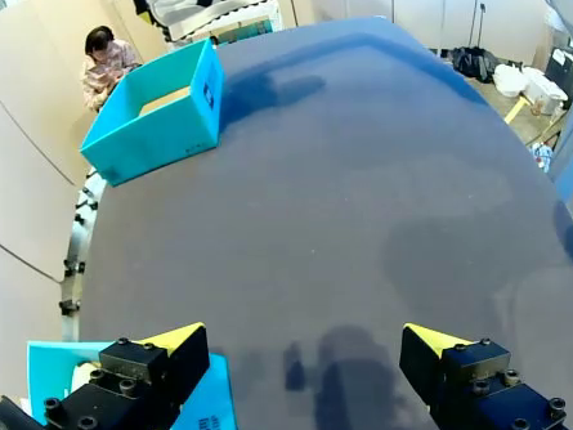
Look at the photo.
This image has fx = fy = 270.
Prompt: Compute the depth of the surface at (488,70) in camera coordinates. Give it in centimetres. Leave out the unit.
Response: 161.3

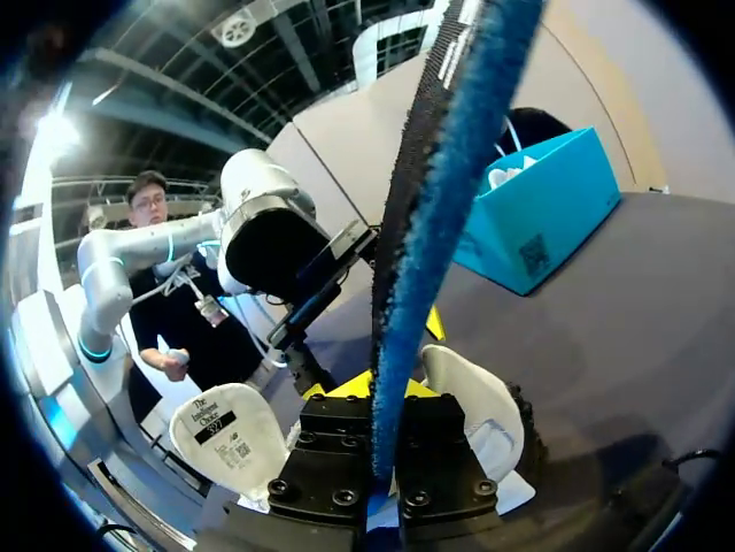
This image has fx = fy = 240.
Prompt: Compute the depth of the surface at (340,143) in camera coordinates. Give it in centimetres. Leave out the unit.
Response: 143.5

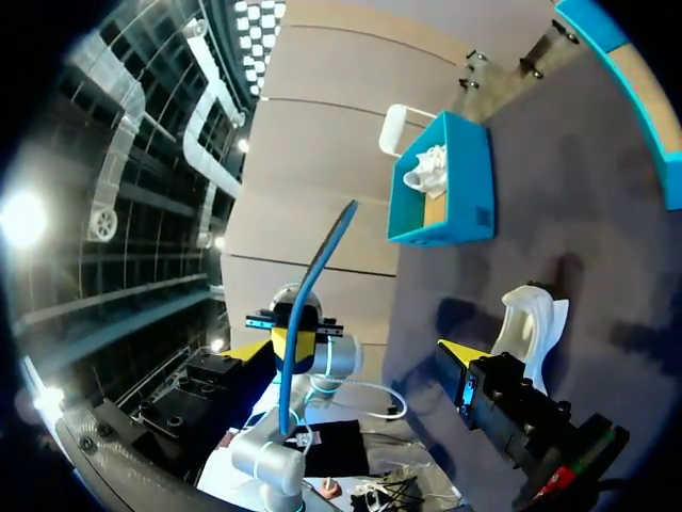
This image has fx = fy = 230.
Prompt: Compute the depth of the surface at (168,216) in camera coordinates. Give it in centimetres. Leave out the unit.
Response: 376.0

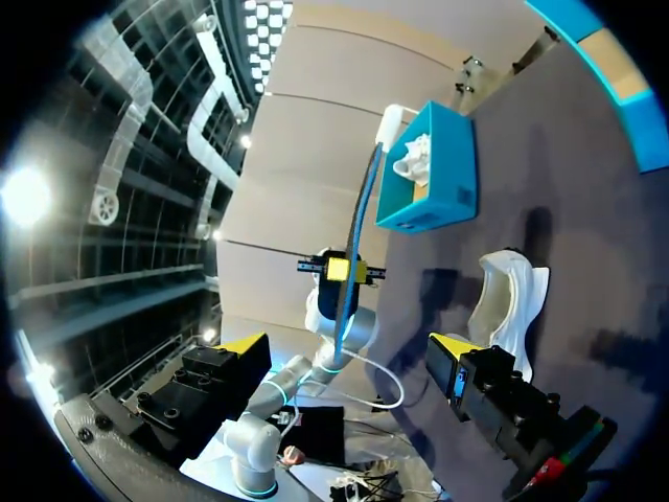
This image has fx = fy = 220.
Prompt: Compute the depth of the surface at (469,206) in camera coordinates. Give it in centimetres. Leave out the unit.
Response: 44.6

